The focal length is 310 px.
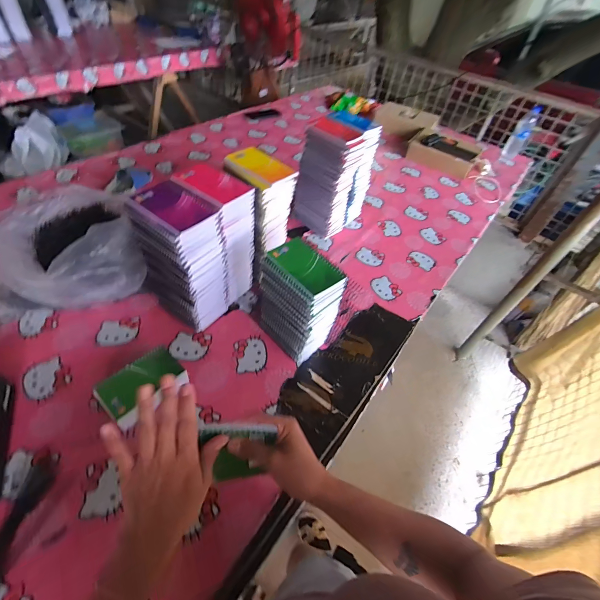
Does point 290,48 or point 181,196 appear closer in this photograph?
point 181,196

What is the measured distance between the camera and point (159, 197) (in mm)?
543

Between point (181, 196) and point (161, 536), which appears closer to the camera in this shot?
point (161, 536)

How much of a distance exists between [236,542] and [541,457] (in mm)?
1236

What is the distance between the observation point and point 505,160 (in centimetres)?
157.2

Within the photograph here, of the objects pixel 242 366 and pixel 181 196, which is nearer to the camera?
pixel 181 196

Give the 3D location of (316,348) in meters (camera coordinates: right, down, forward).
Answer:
(0.036, 0.110, 0.713)

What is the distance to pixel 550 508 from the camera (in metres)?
0.945

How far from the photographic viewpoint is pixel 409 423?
1569 mm

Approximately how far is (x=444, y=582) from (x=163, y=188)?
2.256 ft

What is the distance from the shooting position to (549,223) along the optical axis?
179.7 centimetres

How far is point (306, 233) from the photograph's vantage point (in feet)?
3.230

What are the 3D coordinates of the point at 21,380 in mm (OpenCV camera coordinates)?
(-534, 153, 602)

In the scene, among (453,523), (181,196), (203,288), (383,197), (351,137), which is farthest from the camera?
(453,523)

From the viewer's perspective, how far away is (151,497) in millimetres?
332

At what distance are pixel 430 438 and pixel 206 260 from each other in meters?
1.503

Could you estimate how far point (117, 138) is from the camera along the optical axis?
7.543 ft

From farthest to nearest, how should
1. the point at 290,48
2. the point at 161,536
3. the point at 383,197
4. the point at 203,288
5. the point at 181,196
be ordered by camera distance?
the point at 290,48 > the point at 383,197 > the point at 203,288 > the point at 181,196 > the point at 161,536

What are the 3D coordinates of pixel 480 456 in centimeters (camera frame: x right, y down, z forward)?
(90.3, 78.6, 157.6)

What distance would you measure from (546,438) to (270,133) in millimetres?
1796

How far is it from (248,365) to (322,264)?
0.274 m

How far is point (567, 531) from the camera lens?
873mm

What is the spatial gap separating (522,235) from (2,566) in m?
2.360
